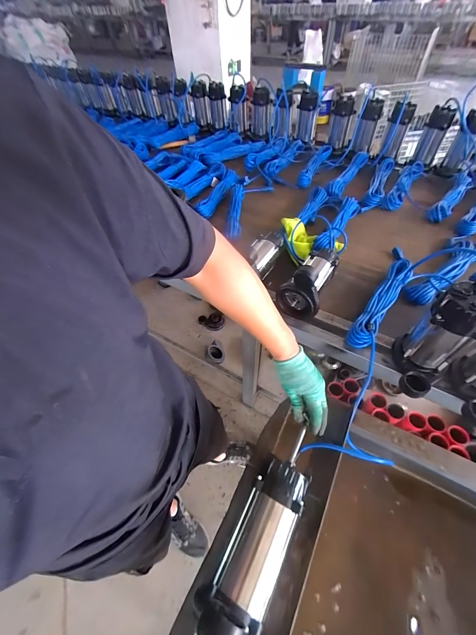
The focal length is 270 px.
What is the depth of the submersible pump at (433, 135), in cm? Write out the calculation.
Endpoints: (448, 104), (417, 162)
Real span ≈ 27.9 cm
Span in the image = sqrt((448 - 417)^2 + (162 - 104)^2) = 66 px
Distance from the camera = focal length * real span / span in the image = 270 * 27.9 / 66 = 114.1 cm
